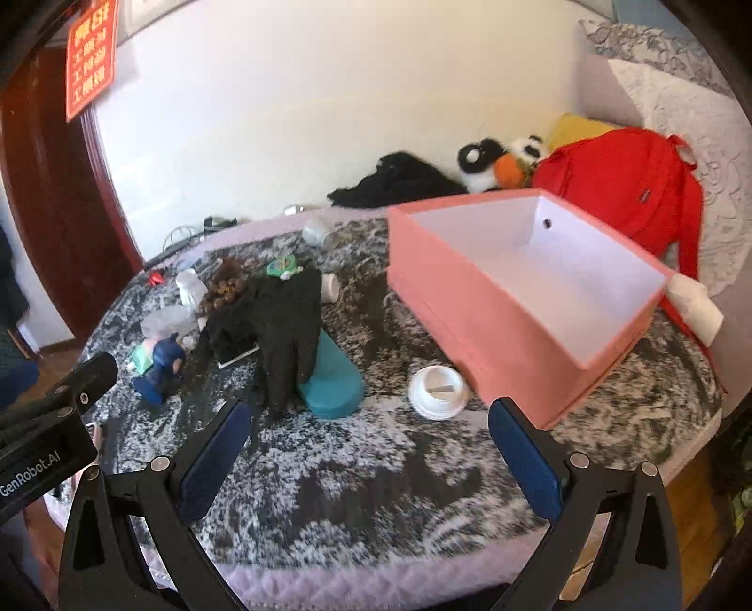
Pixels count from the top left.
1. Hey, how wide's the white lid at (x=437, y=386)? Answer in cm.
Roughly 6.2 cm.
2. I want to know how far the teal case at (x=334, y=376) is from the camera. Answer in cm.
I'd say 30.4 cm.
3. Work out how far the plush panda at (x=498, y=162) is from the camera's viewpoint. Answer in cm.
Looks like 60.5 cm.
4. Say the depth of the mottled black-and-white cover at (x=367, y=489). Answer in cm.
The mottled black-and-white cover at (x=367, y=489) sits about 24.0 cm away.
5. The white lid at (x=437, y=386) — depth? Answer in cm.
I'd say 30.2 cm.
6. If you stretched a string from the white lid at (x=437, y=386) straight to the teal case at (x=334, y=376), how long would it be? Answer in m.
It comes to 0.112 m.
